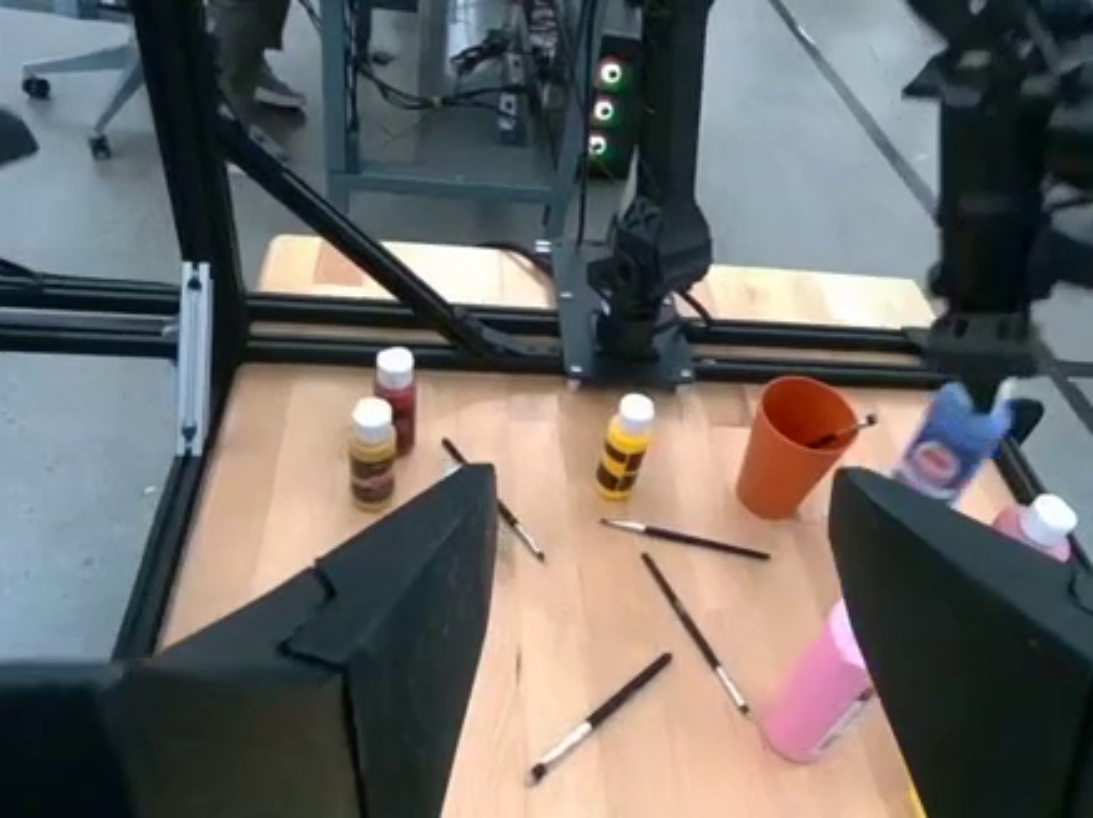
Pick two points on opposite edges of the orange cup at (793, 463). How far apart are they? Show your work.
True size ≈ 11.7 cm
Edge pixels: (779, 516), (817, 382)
Size in pixels = √((817 - 779)² + (516 - 382)²) = 139 px
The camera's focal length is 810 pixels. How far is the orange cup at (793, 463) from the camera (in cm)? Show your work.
Depth = focal length × true size / size in pixels = 810 × 11.7 / 139 = 68.2 cm
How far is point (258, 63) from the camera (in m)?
2.31
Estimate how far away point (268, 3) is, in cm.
218.1
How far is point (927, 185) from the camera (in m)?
3.08
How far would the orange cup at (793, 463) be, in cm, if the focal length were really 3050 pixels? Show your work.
Depth = focal length × true size / size in pixels = 3050 × 11.7 / 139 = 256.7 cm
